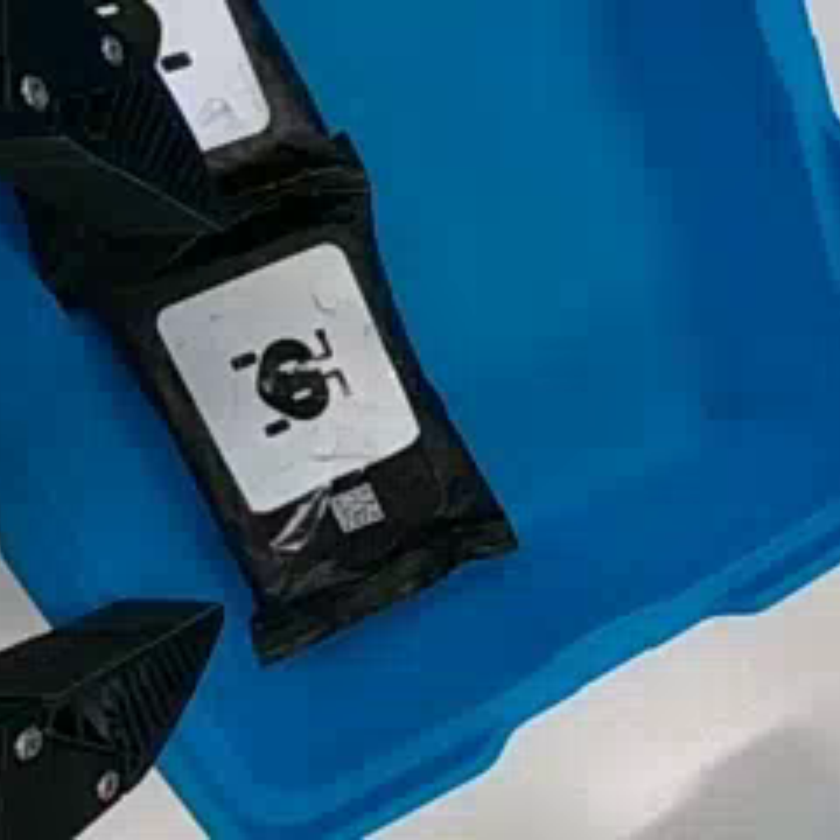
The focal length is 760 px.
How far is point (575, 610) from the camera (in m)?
0.239
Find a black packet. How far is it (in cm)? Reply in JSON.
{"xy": [260, 334], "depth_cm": 21.9}
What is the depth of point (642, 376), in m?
0.285
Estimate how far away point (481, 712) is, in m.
0.218
